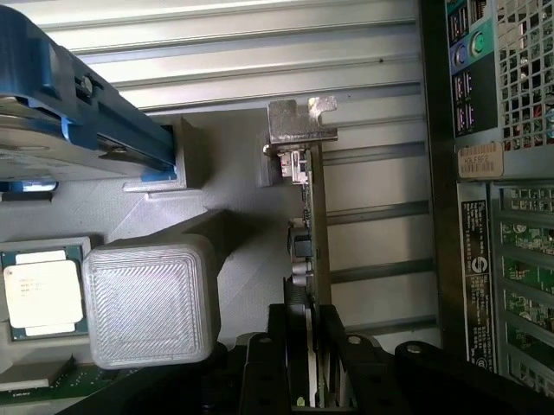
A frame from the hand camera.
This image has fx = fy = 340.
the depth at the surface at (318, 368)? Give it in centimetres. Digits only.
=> 14.0
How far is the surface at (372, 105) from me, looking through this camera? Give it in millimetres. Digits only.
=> 222
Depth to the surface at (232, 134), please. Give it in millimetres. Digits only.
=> 214
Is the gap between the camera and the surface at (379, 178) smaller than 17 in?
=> yes
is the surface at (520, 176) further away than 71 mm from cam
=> yes
